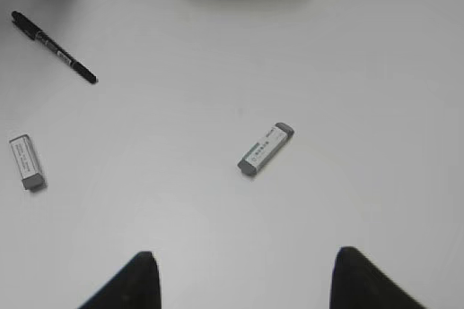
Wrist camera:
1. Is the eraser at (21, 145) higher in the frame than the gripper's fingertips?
Yes
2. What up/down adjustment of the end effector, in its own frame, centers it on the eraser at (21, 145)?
Down: 5.2 cm
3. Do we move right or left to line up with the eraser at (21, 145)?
Left
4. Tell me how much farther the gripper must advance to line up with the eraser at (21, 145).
28.2 cm
